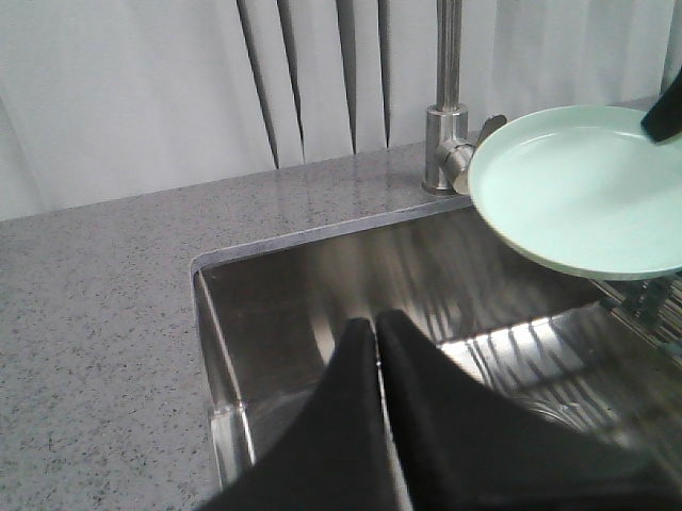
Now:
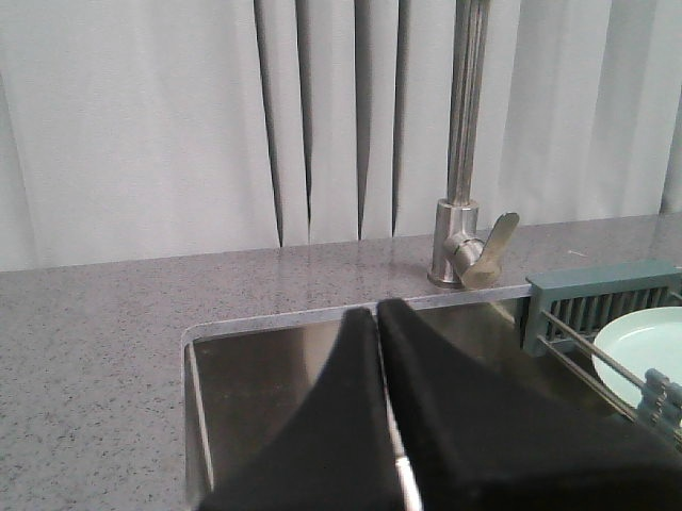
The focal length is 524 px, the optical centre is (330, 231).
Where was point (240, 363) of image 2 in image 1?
[248, 285]
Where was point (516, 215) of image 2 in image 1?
[503, 117]
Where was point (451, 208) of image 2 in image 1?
[440, 115]
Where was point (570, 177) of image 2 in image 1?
[566, 66]
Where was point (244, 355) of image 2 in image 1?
[251, 277]
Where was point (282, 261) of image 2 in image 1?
[280, 183]
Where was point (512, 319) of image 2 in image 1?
hidden
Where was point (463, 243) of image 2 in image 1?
[453, 149]
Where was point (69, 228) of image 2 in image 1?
[68, 170]
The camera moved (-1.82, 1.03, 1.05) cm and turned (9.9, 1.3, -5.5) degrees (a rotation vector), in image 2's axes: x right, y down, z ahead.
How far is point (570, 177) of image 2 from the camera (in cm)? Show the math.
In image 1: (566, 66)
Lens distortion: small
Corrected for the turn = (566, 66) rotated by (-9.9, -1.3, 5.5) degrees = (554, 184)
Shift in x = 554 - 570 = -16 px
Pixels from centre = 554 - 330 = 224 px
Depth = (focal length * move right - pixels from centre * move ahead) / shift = (524 * (-1.82) - 224 * 1.05) / (-16) = (-953.68 - 235.2) / (-16) = -1188.88 / (-16) = 74.3 cm
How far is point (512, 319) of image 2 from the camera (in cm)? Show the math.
In image 1: hidden, so can't triangulate
Depth by eye ~ 58.1 cm
